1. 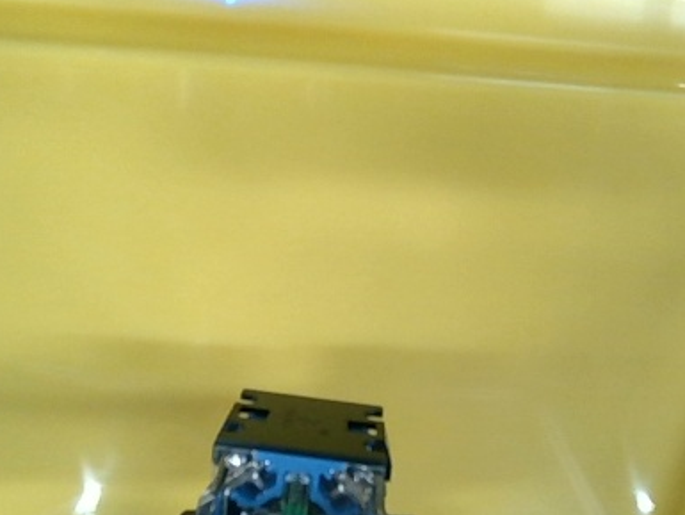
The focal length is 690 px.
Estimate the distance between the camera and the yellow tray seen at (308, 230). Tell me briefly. It's 17.6 centimetres away.
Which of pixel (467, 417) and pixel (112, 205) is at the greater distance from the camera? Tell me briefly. Pixel (467, 417), by depth.
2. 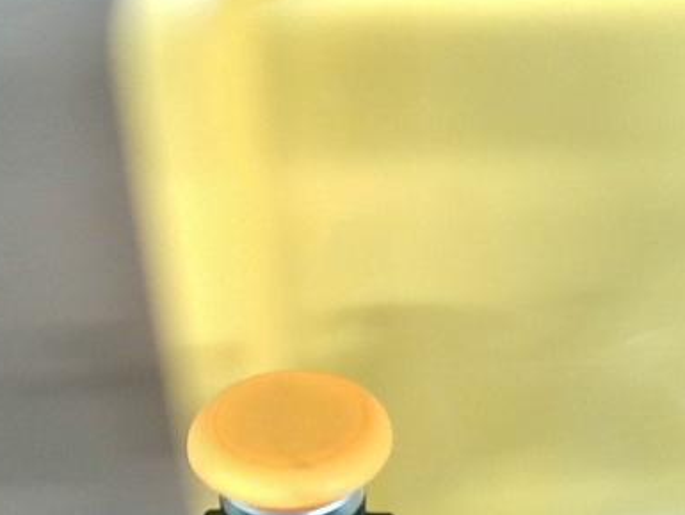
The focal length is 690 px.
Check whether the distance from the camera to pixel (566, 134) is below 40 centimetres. yes
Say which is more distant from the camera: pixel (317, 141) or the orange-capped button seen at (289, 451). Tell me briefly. Pixel (317, 141).
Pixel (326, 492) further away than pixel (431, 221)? no
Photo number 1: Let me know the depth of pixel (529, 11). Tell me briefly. Pixel (529, 11) sits about 14.2 centimetres away.
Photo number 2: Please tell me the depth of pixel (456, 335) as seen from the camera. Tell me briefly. It's about 20.4 centimetres away.
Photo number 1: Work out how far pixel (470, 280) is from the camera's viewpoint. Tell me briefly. Depth: 18.6 centimetres.
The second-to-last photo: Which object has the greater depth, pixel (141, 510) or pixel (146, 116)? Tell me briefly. Pixel (141, 510), by depth.
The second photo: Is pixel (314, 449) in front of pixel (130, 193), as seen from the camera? yes
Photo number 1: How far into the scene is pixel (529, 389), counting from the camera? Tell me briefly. Looks like 20.1 centimetres.
